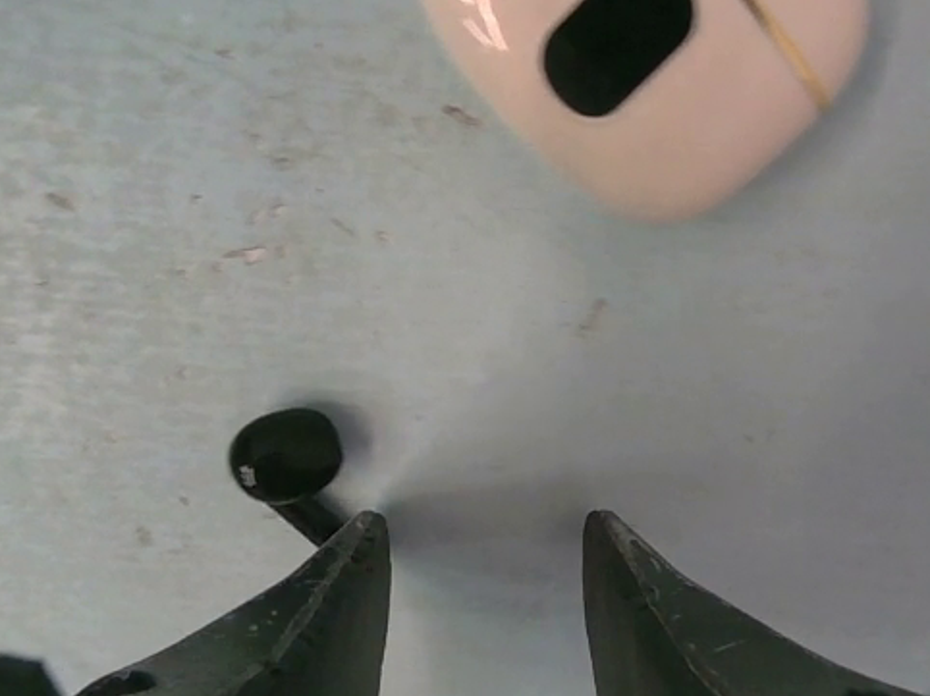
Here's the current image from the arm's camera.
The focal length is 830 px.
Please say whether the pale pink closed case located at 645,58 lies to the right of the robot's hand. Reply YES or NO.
YES.
